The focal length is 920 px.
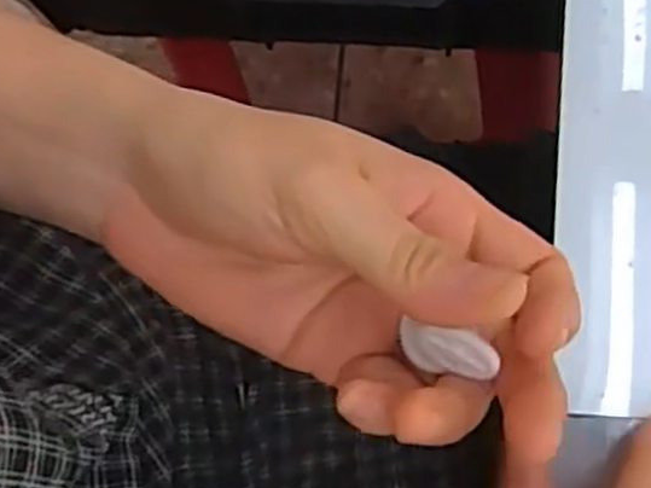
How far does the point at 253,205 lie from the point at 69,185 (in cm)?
6.7

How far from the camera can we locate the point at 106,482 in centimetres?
31.5

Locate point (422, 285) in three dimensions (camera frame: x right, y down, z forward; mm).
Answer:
(23, 10, 215)

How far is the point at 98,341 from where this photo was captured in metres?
0.32

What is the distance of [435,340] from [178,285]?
0.245ft

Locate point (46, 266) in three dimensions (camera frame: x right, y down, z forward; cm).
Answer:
(-9.8, 0.8, 34.3)

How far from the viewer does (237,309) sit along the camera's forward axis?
0.849ft

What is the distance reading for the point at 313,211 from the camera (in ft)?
0.72

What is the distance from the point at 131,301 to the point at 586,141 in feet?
0.63

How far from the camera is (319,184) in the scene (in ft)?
0.72

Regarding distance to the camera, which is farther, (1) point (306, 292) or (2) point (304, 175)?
(1) point (306, 292)

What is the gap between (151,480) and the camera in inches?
13.40

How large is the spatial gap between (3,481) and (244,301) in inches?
2.92

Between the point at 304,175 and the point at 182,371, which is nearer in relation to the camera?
the point at 304,175

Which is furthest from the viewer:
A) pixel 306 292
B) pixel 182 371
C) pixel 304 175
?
pixel 182 371

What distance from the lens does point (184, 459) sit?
374 mm

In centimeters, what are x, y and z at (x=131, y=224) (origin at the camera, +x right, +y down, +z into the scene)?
(-5.2, -0.5, 25.8)

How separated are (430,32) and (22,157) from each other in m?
0.22

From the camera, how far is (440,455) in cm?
40.8

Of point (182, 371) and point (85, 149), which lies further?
point (182, 371)

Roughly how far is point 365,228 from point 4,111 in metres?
0.12

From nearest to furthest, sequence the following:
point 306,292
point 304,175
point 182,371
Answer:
point 304,175
point 306,292
point 182,371

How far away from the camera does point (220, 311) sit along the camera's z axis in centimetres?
26.0
